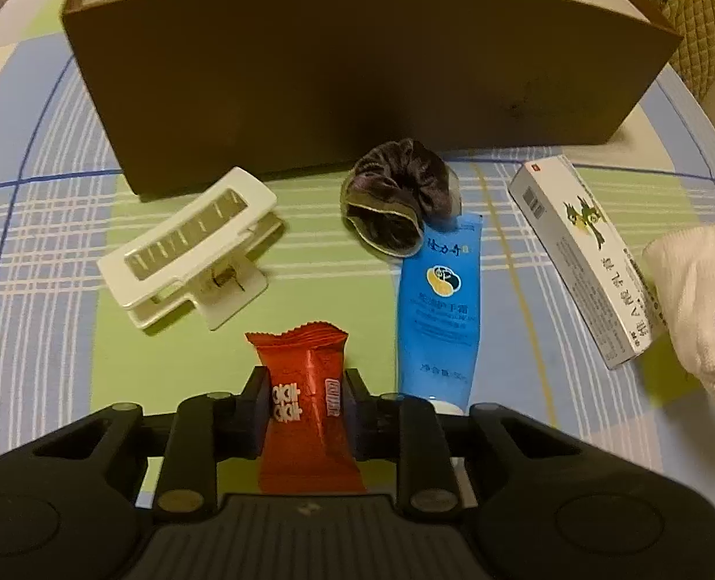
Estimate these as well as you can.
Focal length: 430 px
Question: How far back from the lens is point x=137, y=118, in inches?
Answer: ~6.3 in

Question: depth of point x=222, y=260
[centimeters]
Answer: ~17.4 cm

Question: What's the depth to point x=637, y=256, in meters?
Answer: ~0.253 m

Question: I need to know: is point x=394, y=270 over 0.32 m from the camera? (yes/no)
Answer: No

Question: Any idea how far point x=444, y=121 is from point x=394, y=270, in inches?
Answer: ~3.5 in

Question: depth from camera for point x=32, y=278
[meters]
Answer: ~0.182 m

